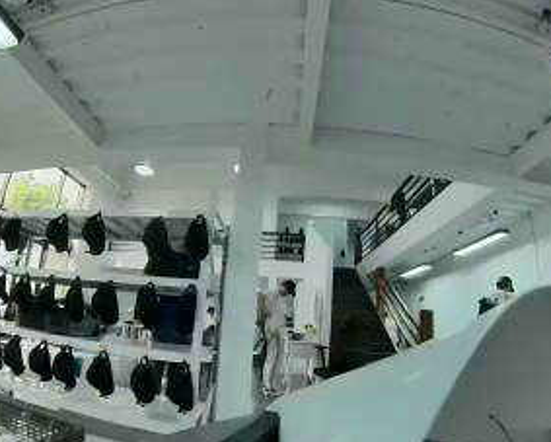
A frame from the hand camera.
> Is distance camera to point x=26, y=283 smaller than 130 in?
yes
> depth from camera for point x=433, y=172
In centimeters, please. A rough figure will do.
251 cm
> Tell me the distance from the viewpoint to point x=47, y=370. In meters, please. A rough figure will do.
1.36 m
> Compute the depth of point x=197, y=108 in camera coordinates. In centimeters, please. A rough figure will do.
237 cm
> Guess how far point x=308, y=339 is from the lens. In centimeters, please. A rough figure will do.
395 cm
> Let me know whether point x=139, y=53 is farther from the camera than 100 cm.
yes
